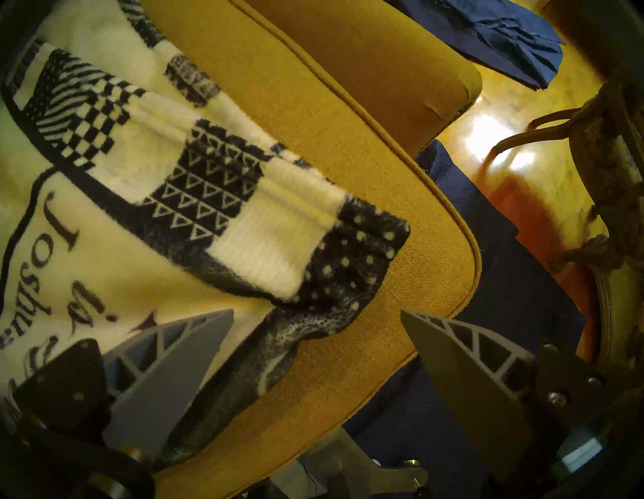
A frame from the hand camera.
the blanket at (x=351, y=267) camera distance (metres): 0.116
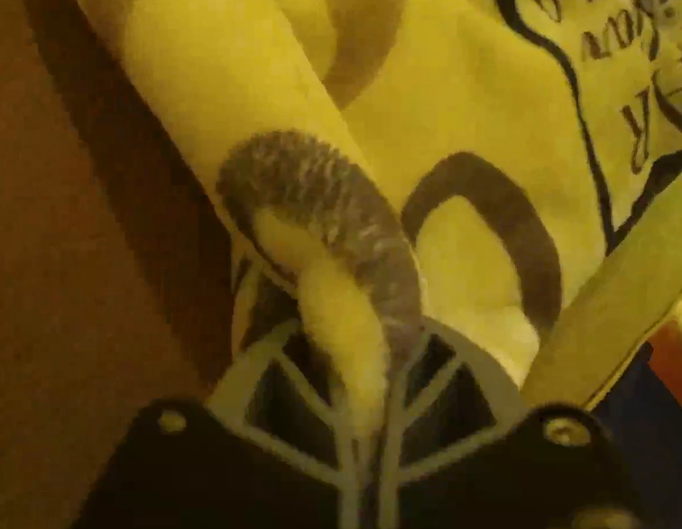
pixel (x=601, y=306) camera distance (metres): 0.342
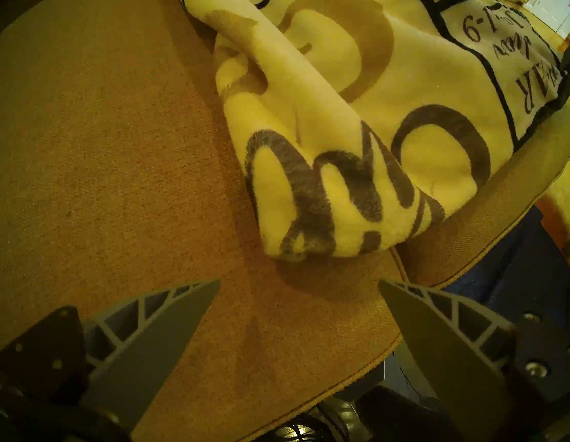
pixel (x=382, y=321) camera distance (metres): 0.191
